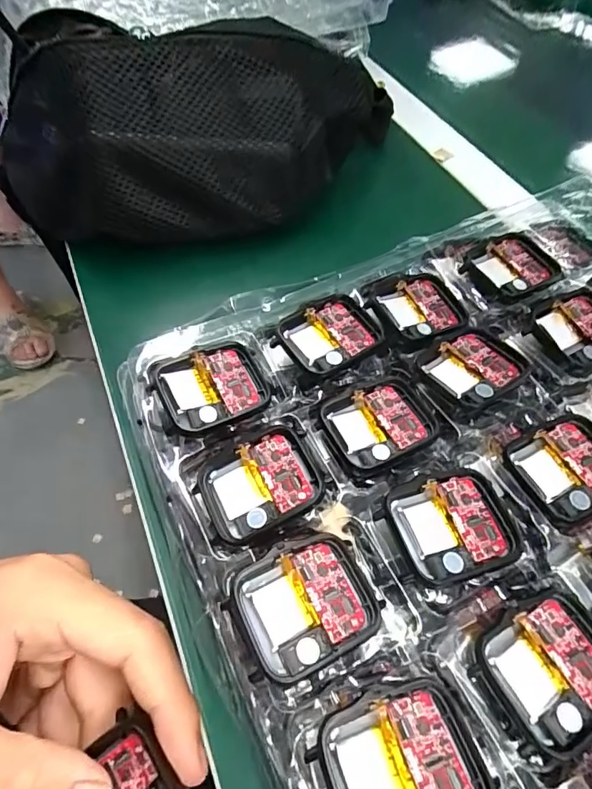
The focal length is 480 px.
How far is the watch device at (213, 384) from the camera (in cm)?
20.1
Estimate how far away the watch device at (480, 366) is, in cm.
21.1
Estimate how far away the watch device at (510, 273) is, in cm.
24.8
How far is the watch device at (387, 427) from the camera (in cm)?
20.0
